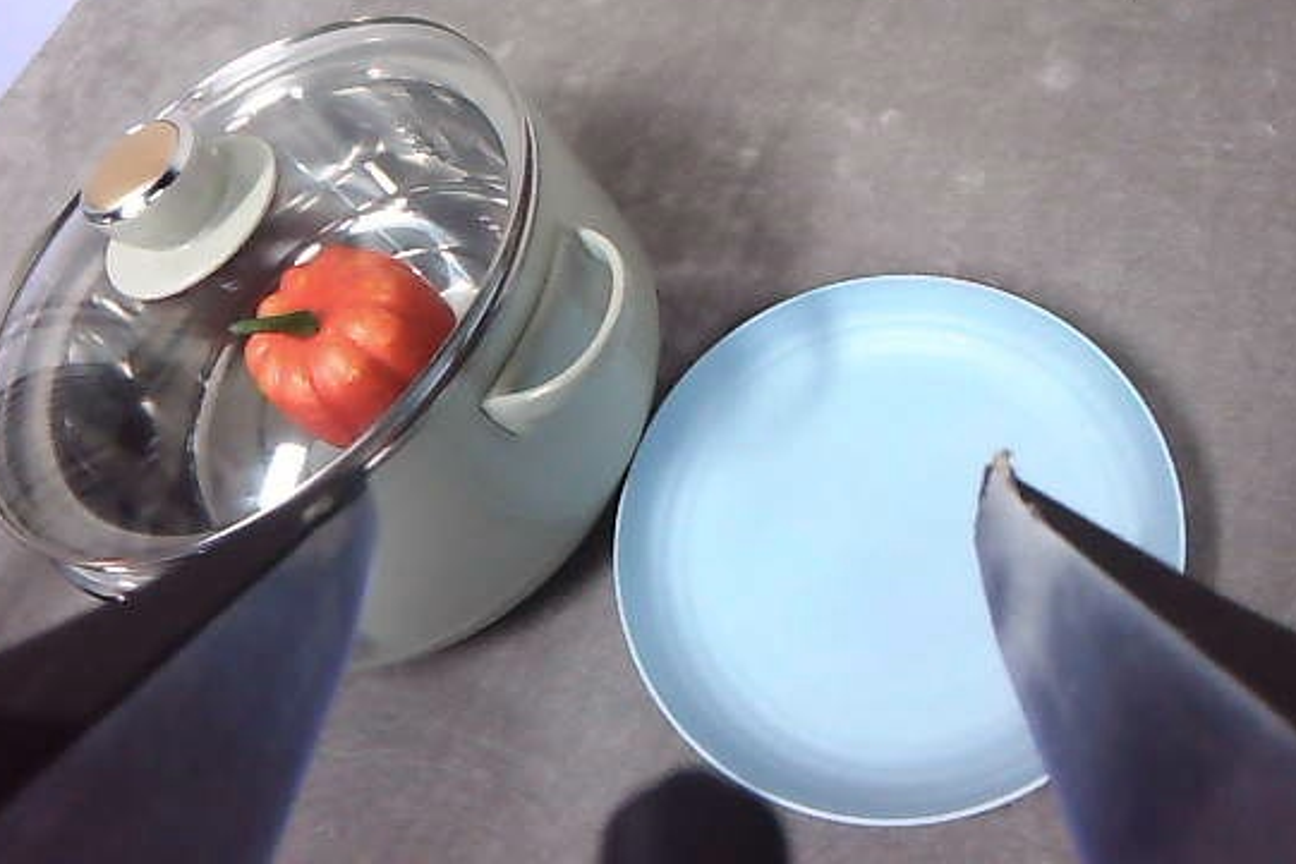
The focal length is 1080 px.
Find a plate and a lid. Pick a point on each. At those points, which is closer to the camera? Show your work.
Plate: pixel (806, 613), depth ~ 39.6 cm
Lid: pixel (128, 434), depth ~ 44.0 cm
Comparison: 39.6 < 44.0
Answer: plate
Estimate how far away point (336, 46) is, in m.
0.464
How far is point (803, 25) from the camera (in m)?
0.561
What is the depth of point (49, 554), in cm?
35.0
